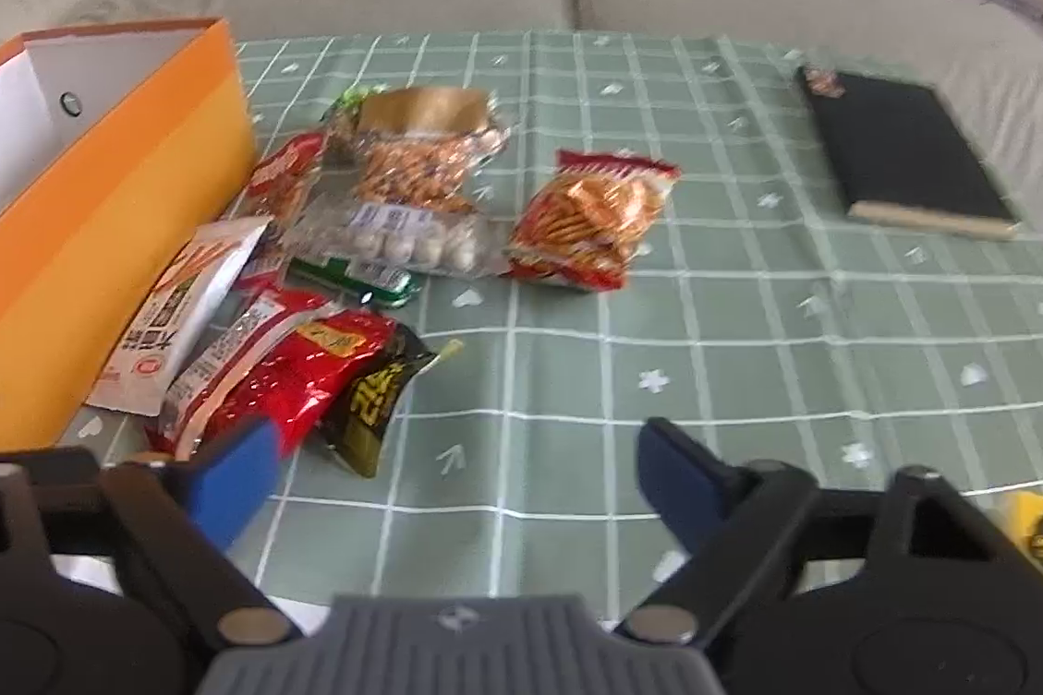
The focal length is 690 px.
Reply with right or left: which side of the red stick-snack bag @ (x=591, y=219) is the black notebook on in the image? right
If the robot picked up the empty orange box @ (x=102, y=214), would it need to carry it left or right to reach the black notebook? right
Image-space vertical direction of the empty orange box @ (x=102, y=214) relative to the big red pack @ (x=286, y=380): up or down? up
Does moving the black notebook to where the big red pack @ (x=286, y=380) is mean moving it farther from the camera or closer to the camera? closer
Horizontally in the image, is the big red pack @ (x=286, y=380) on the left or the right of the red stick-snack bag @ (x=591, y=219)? left
